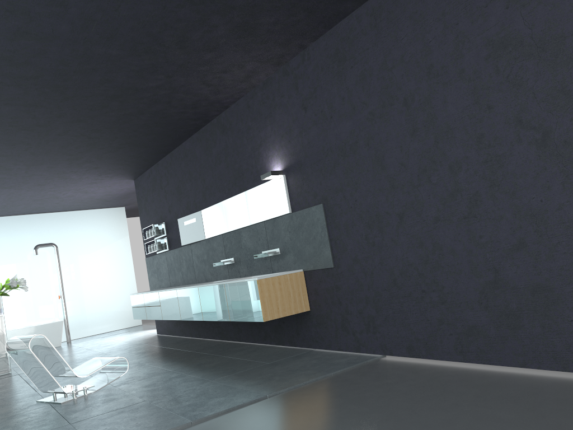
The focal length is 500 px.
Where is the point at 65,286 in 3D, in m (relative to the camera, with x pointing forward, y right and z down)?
(14.50, -6.45, 1.79)

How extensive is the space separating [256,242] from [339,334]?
2.11m

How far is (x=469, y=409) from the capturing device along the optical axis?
11.6ft

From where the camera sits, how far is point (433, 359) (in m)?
4.99

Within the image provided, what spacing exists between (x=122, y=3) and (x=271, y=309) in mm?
3801

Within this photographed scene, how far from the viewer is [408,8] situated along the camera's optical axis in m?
4.81

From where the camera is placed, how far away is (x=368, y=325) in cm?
573

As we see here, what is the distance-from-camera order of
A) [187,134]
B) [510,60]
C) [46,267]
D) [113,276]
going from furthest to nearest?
[113,276] > [46,267] > [187,134] > [510,60]

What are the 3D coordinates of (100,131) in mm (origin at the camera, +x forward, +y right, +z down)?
(8024, -3009, -1519)

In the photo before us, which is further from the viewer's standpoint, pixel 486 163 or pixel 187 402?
pixel 187 402

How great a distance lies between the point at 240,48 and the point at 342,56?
121 cm

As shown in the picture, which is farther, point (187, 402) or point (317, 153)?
point (317, 153)

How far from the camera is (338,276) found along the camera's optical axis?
6086 mm

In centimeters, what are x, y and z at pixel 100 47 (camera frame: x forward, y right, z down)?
(526, -197, -189)

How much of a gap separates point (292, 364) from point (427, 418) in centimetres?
267

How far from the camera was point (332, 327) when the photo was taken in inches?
248

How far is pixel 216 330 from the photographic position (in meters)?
9.15

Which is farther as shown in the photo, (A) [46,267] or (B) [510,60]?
(A) [46,267]

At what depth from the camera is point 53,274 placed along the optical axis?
14.4m

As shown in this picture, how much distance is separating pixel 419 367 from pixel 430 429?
5.42ft

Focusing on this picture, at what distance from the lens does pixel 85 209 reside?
1505 cm

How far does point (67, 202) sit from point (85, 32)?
31.7 feet

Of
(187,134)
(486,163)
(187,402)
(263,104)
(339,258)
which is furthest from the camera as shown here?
(187,134)
